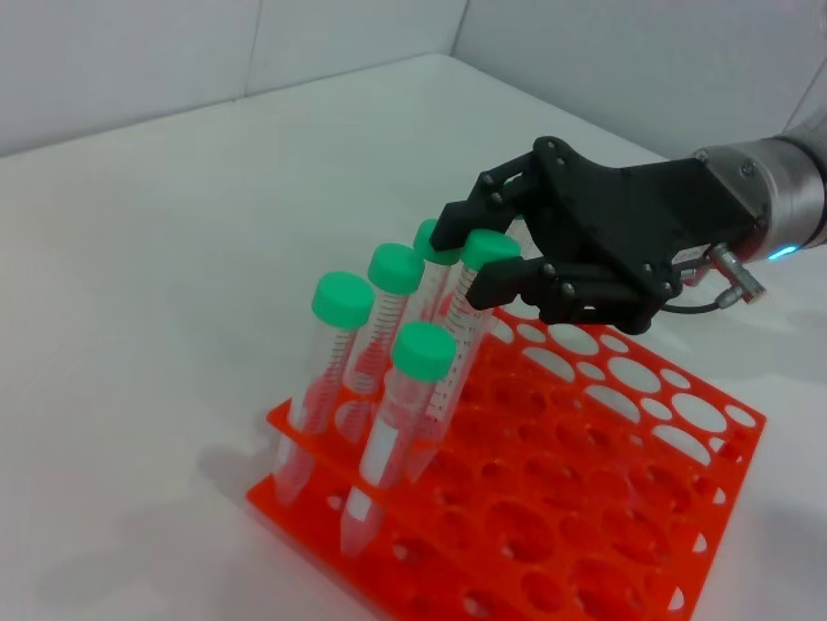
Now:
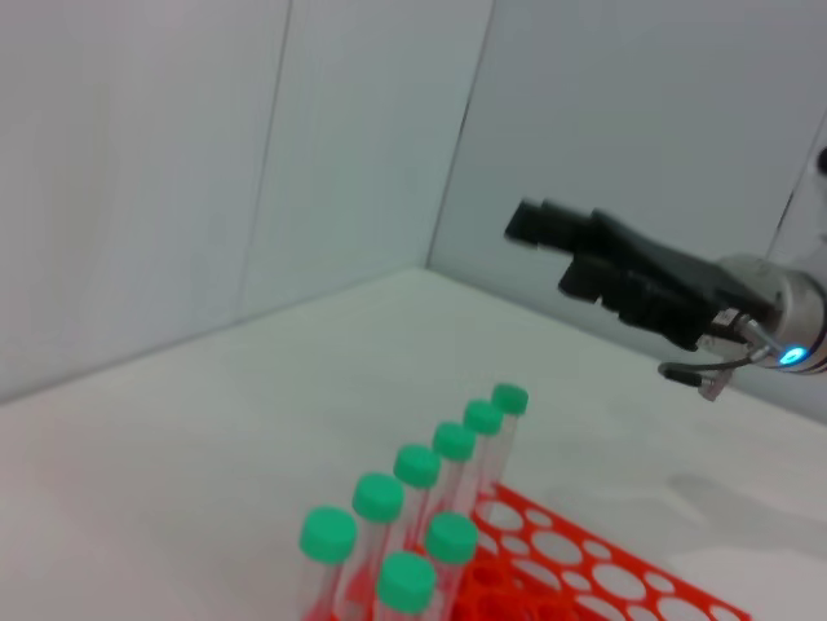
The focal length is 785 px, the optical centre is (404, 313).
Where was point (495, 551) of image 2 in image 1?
[510, 340]
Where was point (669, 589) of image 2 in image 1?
[686, 386]
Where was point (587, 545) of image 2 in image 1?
[604, 339]
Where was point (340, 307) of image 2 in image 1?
[356, 91]
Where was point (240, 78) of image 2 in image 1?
out of view
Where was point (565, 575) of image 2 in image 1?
[580, 364]
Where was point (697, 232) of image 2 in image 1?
[752, 27]
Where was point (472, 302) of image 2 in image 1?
[498, 96]
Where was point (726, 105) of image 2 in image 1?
out of view
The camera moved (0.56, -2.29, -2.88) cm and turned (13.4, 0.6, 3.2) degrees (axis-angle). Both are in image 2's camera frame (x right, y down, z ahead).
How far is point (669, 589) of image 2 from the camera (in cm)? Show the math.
Same point in image 1: (686, 386)
Lens distortion: small
With the camera's turn undone = (686, 386) rotated by (-13.4, -0.6, -3.2) degrees = (699, 561)
Shift in x = 699 - 669 = 30 px
Pixels from centre = 699 - 404 = 295 px
Depth = (focal length * move right - pixels from centre * move ahead) / shift = (785 * 0.56 - 295 * (-2.88)) / 30 = (439.6 - (-849.6)) / 30 = 1289.2 / 30 = 43.0 cm
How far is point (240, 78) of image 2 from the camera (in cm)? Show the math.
Same point in image 1: out of view, so can't triangulate
Estimated depth ≈ 61.8 cm
